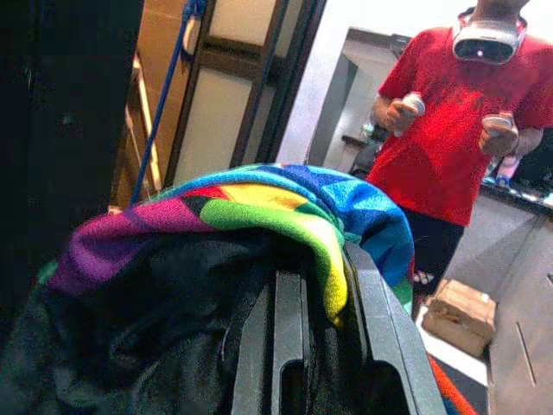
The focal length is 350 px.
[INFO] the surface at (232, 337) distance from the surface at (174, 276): 1 in
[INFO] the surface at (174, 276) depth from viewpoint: 4 in
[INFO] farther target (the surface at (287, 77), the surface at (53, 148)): The surface at (287, 77)
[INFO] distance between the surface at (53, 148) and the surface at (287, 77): 32 in
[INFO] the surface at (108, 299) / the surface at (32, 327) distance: 1 in
